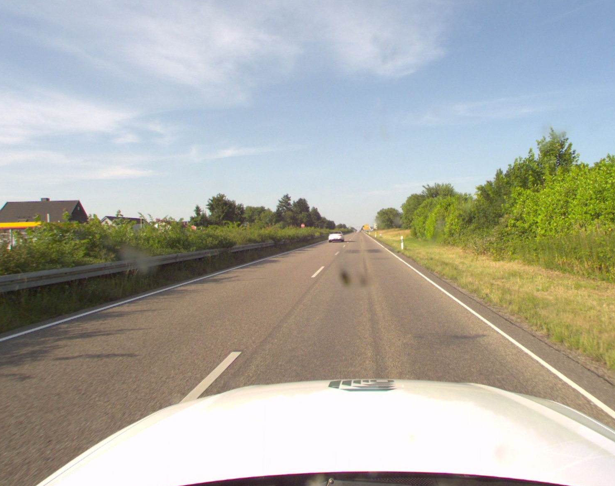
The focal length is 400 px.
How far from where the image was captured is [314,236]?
55.8m

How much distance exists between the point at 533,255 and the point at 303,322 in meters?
13.0

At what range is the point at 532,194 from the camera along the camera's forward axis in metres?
19.9

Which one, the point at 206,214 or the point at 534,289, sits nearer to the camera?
the point at 534,289

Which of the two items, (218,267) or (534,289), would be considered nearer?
(534,289)

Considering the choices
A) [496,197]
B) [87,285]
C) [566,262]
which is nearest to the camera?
[87,285]

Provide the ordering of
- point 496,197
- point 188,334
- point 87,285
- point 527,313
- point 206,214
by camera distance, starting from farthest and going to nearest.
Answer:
point 206,214, point 496,197, point 87,285, point 527,313, point 188,334

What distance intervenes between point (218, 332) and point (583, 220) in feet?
52.3

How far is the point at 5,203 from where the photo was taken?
74.0 metres

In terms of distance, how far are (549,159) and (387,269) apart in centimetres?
1194

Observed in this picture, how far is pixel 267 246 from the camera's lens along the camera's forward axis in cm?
2849

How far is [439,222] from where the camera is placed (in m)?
33.8

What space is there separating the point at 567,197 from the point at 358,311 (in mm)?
14719

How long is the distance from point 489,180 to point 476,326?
2621cm

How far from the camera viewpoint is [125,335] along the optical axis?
6366 mm

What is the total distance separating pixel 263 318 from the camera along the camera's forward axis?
7.18 meters

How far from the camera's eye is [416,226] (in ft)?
149

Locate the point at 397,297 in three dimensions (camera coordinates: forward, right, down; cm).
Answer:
(889, 208, 122)

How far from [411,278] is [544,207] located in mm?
10243

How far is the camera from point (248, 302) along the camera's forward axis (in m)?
8.80

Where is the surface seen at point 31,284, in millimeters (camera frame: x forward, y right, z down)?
(8567, -5274, 784)

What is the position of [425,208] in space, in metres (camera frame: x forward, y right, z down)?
(42.51, 13.12, -3.72)

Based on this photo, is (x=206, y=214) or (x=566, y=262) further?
(x=206, y=214)
